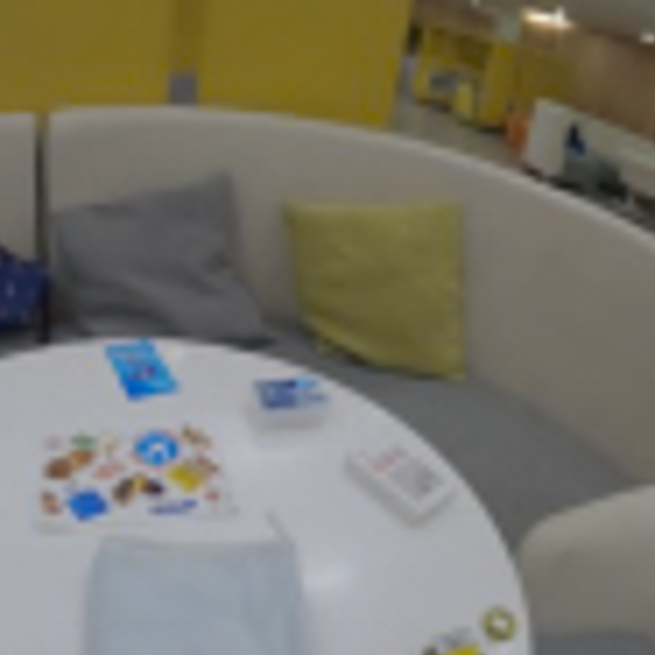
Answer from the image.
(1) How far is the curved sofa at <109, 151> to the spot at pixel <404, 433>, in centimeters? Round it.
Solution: 98 cm.
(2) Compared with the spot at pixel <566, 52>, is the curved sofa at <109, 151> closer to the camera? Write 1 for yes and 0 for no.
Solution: 1
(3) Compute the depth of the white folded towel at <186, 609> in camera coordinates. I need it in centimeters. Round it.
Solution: 46 cm.
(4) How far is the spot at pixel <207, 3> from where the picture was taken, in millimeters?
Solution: 1353 mm.
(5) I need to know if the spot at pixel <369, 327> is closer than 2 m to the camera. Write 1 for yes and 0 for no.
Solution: 1
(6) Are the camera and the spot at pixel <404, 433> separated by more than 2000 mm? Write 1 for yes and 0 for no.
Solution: 0
